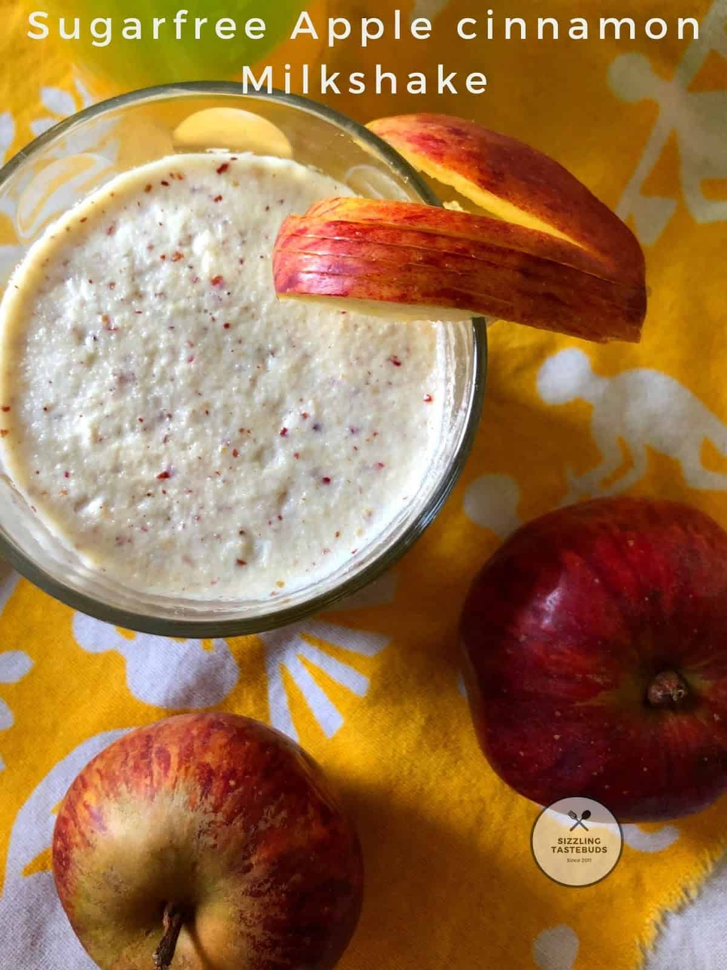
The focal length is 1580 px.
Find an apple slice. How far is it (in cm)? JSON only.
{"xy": [474, 244], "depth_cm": 26.6}
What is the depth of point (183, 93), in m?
0.318
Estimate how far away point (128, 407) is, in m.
0.312
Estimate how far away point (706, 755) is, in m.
0.314
